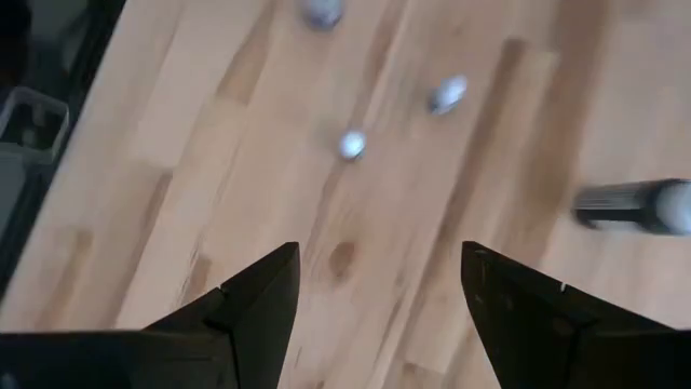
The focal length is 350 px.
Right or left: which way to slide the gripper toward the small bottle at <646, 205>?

right

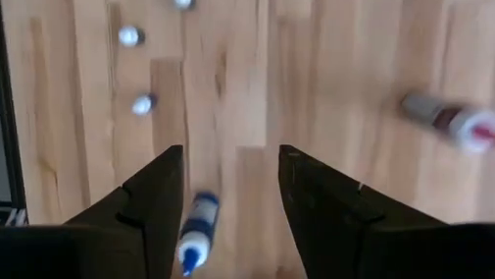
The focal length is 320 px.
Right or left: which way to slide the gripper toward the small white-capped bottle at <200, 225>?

left

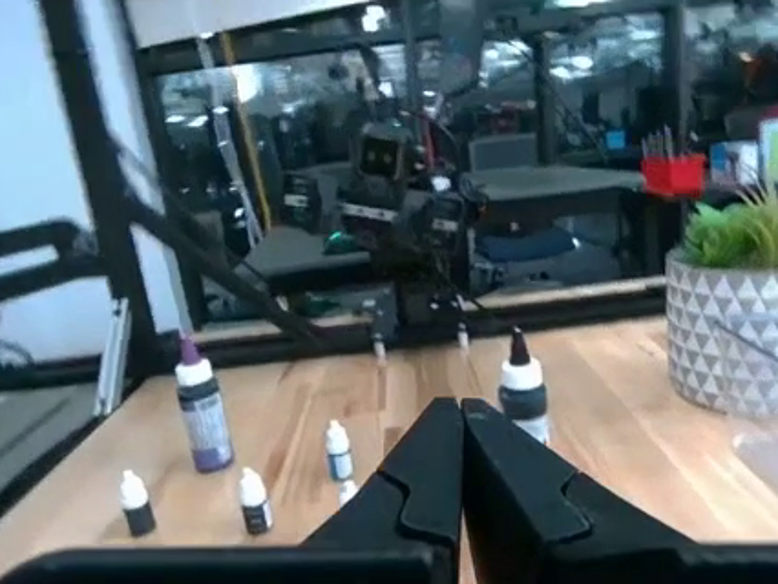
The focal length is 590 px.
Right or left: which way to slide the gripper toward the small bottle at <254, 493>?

left

